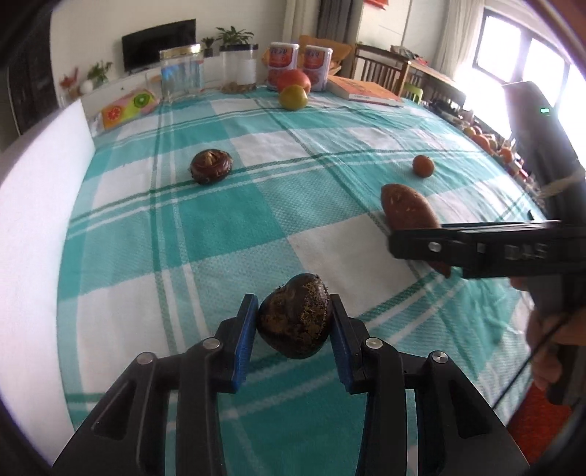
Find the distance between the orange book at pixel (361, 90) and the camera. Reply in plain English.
The image puts the orange book at pixel (361, 90) at a depth of 45.2 centimetres.
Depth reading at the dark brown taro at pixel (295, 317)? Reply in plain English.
The scene depth at the dark brown taro at pixel (295, 317) is 9.6 centimetres.
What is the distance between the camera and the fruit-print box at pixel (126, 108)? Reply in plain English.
From the lens, the fruit-print box at pixel (126, 108) is about 28.4 centimetres away.
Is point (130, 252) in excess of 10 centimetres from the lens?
Yes
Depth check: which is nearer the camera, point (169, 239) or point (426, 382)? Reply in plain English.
Of point (169, 239) and point (426, 382), the lower depth value goes to point (426, 382).
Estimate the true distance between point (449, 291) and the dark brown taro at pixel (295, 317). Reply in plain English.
The straight-line distance between point (449, 291) and the dark brown taro at pixel (295, 317) is 14.1 centimetres.
